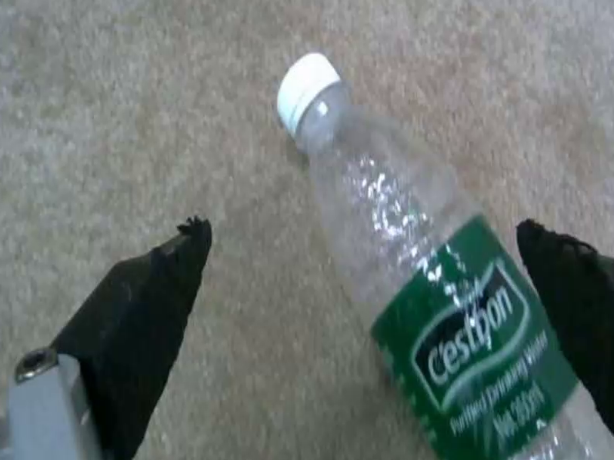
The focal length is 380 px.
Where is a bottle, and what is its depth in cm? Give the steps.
Location: (453, 315)
Edges: (362, 320), (499, 243)
Size in the image = √((499 - 362)² + (320 - 243)²) = 157 px
Physical size ≈ 5.7 cm
Depth = focal length × physical size / size in the image = 380 × 5.7 / 157 = 13.8 cm
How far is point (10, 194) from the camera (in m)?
0.180
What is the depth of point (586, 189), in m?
0.219
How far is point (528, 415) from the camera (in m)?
0.120
